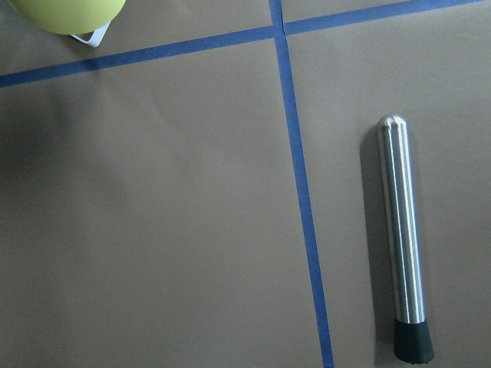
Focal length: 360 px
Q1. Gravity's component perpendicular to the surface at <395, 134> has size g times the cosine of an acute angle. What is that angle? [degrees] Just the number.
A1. 7

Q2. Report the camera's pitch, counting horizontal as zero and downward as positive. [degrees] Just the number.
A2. 83

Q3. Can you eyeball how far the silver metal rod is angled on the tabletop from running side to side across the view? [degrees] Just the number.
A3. 82

